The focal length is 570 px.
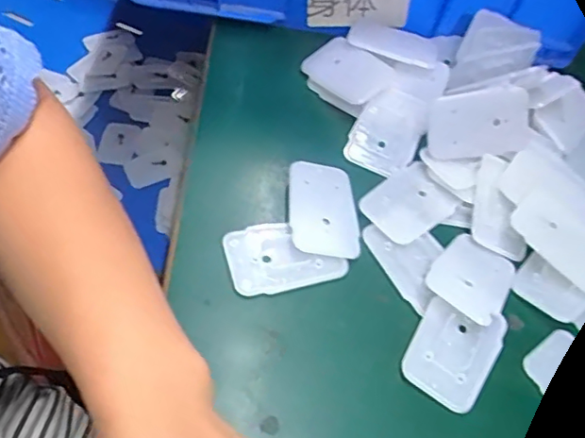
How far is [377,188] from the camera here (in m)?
0.38

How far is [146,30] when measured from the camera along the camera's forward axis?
2.897 feet

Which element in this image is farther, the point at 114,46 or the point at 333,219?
the point at 114,46

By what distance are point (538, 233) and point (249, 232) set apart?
0.18 meters

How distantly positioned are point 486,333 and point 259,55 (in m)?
0.27

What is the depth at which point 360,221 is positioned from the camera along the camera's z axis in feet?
1.19

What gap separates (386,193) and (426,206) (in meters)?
0.03

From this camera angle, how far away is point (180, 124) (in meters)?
0.75

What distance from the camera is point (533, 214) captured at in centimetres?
36.2

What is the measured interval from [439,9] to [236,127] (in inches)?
7.60

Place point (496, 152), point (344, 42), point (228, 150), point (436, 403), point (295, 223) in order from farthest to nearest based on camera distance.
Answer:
point (228, 150) > point (344, 42) > point (496, 152) > point (295, 223) > point (436, 403)

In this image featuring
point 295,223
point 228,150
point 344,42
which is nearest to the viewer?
point 295,223

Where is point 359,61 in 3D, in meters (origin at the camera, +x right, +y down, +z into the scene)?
(0.051, -0.119, 0.429)

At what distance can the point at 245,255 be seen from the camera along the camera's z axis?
1.091ft

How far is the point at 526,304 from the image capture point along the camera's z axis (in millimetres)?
349

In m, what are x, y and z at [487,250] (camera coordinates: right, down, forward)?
(0.124, 0.020, 0.362)

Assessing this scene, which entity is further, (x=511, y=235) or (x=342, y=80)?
(x=342, y=80)

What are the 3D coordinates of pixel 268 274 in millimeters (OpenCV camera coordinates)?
(-14, 32, 330)

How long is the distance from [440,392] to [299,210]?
0.436ft

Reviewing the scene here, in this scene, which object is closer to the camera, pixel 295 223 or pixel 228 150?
pixel 295 223

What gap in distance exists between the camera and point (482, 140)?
38.8cm

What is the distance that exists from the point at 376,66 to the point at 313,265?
175 mm

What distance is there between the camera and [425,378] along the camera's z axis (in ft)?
1.00
